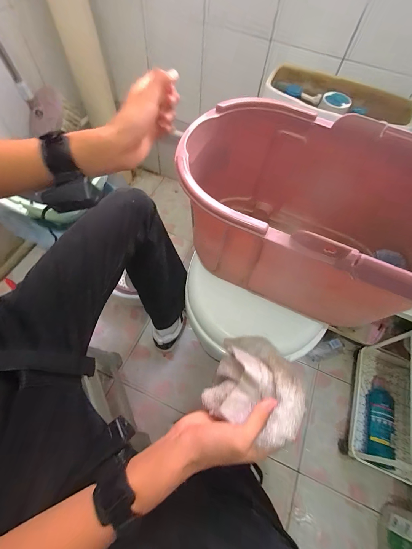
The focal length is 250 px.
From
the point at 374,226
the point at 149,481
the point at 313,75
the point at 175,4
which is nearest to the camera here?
the point at 149,481

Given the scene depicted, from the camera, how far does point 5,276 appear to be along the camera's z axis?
95.1 cm

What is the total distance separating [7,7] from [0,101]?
22.8 centimetres

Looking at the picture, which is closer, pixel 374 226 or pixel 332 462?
pixel 374 226

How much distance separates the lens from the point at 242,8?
0.671 meters

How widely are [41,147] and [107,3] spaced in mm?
794

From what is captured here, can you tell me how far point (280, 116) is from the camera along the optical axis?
428mm

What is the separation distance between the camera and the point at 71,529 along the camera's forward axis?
0.835 feet

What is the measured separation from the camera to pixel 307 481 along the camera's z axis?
69.4cm

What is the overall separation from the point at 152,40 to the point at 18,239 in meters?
0.813

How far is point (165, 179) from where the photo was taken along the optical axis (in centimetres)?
122.5

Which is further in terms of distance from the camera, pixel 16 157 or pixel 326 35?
pixel 326 35

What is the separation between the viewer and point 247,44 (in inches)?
29.14

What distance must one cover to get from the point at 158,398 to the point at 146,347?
174 mm

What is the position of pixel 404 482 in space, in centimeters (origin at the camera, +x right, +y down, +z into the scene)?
(52.8, 55.3, 67.0)

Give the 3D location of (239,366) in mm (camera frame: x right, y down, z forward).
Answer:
(42, 116, 318)

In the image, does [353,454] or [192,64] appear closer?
[353,454]

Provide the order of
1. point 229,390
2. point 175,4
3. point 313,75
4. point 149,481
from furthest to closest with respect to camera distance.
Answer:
1. point 175,4
2. point 313,75
3. point 229,390
4. point 149,481

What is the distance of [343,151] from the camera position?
43.3 cm

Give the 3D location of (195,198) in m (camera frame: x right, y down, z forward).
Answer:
(-0.013, -0.098, 0.325)

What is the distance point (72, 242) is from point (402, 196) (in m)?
0.610

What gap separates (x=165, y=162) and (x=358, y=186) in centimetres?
90.9

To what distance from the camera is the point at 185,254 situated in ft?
3.479
